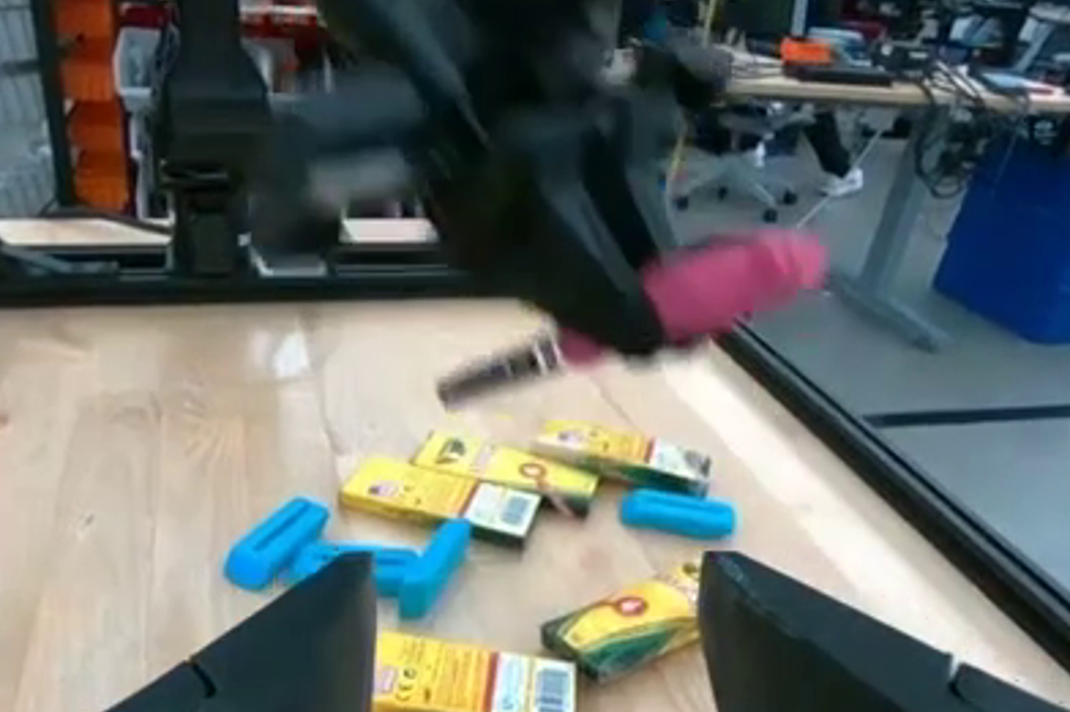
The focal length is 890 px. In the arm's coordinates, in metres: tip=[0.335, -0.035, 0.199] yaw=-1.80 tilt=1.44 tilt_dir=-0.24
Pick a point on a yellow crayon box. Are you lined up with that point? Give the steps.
Yellow crayon box: at (462, 686)
Going straight down, the gripper lands: below the image
Offset right in the image ≈ 0.005 m
Offset up in the image ≈ 0.169 m
Image right, in the arm's axes = (cos(yaw), sin(yaw)) = (cos(-1.80), sin(-1.80)) = (-0.227, -0.974)
Image up, in the arm's axes = (-sin(yaw), cos(yaw)) = (0.974, -0.227)
Move = offset right × image right + offset up × image up = 0.005 × (-0.227, -0.974) + 0.169 × (0.974, -0.227) = (0.163, -0.043) m
Goal = tip + move = (0.335, -0.035) + (0.163, -0.043) = (0.498, -0.078) m
Distance to move = √(0.163² + (-0.043)²) = 0.169 m
Lined up (within 0.02 m)? 0.169 ≥ 0.02, so no
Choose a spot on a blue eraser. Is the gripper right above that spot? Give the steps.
Blue eraser: at (263, 552)
Going straight down, the gripper lands: below the image
Offset right in the image ≈ -0.086 m
Offset up in the image ≈ 0.240 m
Image right, in the arm's axes = (cos(yaw), sin(yaw)) = (cos(-1.80), sin(-1.80)) = (-0.227, -0.974)
Image up, in the arm's axes = (-sin(yaw), cos(yaw)) = (0.974, -0.227)
Move = offset right × image right + offset up × image up = -0.086 × (-0.227, -0.974) + 0.240 × (0.974, -0.227) = (0.253, 0.029) m
Goal = tip + move = (0.335, -0.035) + (0.253, 0.029) = (0.588, -0.006) m
Distance to move = √(0.253² + 0.029²) = 0.255 m
Lined up (within 0.02 m)? 0.255 ≥ 0.02, so no
